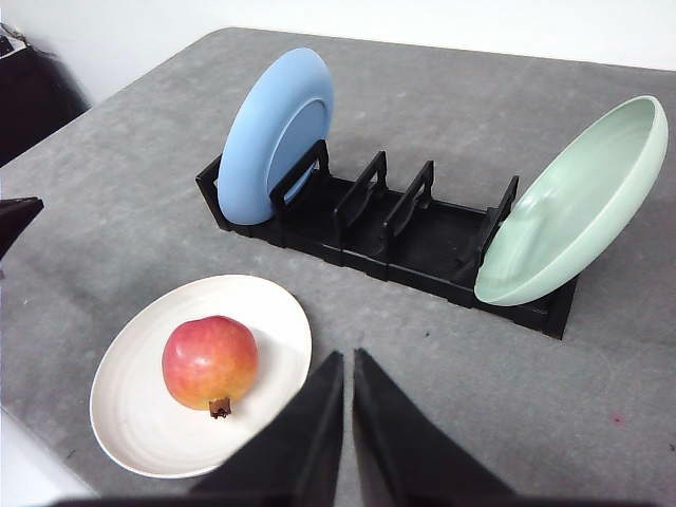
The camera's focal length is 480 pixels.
distance from the point at (55,180) to the point at (188,407) (mm)? Roughly 523 mm
Can you tell me whether the point at (21,142) or the point at (188,407) is closer to the camera? The point at (188,407)
From the camera, how far is the point at (543,196) (mm)? Roughly 468 mm
Which of the point at (20,133) or the point at (55,387) is the shorter distance from the camera? The point at (55,387)
is the point at (55,180) further away than 400 mm from cam Yes
What distance separates the point at (153,109) from the camera (mm)? Roughly 850 mm
How far is the point at (20,133) located from the point at (543,196) (mm)? Roughly 1639 mm
